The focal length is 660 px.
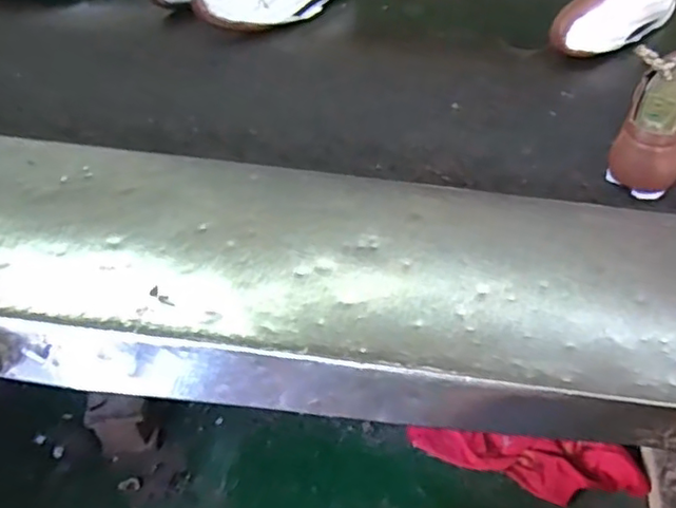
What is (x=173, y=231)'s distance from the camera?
0.62 meters

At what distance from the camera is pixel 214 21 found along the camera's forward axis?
0.92 metres

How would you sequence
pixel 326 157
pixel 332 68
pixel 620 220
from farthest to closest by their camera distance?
pixel 332 68 > pixel 326 157 > pixel 620 220

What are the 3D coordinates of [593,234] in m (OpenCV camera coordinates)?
(0.240, -0.018, 0.592)

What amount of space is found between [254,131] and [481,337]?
39.9cm

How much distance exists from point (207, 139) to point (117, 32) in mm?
298

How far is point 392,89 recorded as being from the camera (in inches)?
33.92

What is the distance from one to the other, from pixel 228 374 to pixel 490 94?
1.696ft

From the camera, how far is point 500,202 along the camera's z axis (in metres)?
0.64

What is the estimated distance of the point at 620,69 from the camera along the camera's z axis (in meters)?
0.89

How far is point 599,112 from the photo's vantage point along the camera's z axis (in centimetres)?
81.3

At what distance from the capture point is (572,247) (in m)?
0.58

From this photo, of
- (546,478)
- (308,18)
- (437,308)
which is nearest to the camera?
(437,308)

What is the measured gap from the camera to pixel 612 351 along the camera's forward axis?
50.8 centimetres

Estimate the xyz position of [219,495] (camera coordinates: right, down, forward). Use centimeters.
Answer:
(-19.5, 40.9, 117.0)

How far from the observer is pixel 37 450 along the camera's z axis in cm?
122.0

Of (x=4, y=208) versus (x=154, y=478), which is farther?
(x=154, y=478)

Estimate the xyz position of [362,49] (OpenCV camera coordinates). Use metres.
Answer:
(0.037, -0.300, 0.949)

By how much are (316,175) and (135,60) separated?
1.188 ft

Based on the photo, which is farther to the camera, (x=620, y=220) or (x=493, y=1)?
(x=493, y=1)

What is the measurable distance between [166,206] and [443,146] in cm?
32.2

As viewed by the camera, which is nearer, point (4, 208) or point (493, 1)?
point (4, 208)

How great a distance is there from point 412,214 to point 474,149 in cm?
18.2
